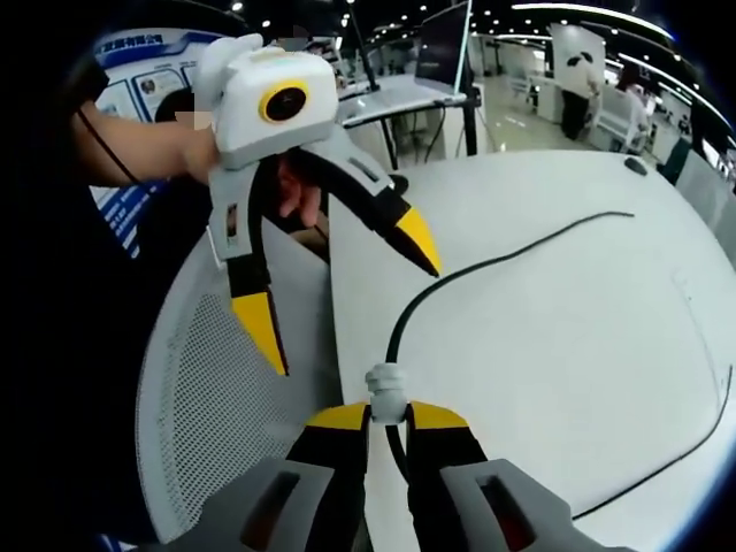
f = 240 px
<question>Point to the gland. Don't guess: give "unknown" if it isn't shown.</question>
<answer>(x=385, y=384)</answer>
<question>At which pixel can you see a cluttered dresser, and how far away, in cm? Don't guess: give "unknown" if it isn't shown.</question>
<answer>unknown</answer>
